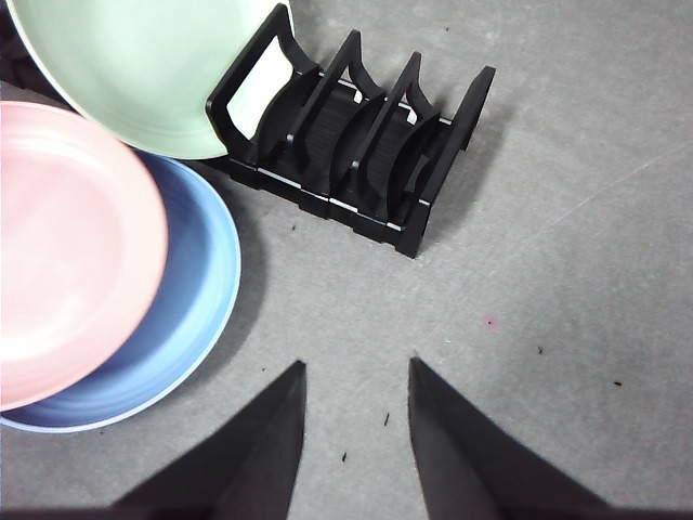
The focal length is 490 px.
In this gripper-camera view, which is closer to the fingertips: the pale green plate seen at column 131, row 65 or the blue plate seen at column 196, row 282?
the blue plate
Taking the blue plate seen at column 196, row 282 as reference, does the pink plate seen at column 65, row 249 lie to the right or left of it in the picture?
left
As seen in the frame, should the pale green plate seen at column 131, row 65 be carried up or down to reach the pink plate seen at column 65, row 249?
down
